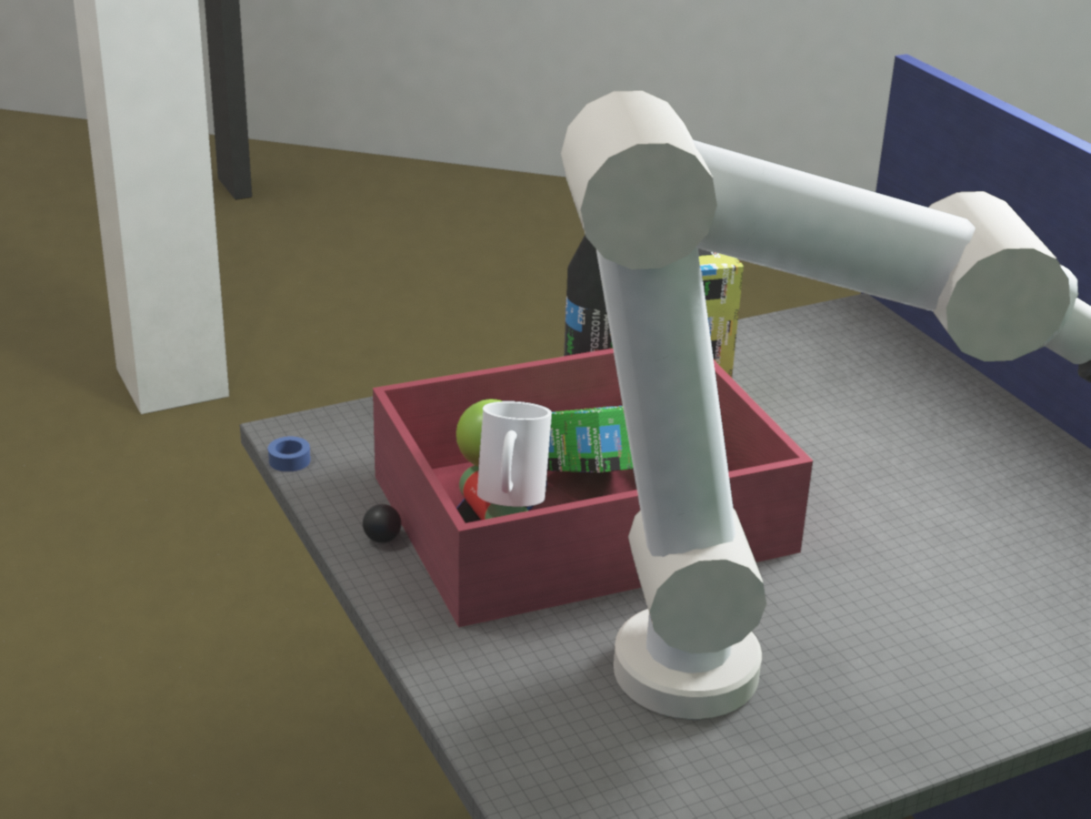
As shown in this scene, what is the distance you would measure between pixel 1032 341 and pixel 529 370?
2.172ft

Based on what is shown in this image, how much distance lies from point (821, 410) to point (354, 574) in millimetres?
670

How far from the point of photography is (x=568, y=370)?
1.927 meters

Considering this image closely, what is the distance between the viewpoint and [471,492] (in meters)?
1.801

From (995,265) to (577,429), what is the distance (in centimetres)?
57.3

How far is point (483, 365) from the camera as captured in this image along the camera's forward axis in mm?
3745

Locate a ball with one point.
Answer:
(382, 523)

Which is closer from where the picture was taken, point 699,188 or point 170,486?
point 699,188

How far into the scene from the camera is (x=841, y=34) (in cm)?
434.2

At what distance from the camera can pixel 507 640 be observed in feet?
5.433

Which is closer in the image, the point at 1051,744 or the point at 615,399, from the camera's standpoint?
the point at 1051,744

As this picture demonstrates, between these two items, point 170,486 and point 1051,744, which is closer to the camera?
point 1051,744

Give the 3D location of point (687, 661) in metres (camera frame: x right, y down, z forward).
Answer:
(0.136, 0.240, 1.558)

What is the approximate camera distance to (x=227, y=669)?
2793 millimetres

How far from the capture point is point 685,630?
4.970 feet

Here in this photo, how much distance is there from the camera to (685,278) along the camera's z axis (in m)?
1.357

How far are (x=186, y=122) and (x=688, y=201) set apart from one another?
215.6cm

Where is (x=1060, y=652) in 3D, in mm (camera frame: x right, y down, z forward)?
(526, 248, 1667)
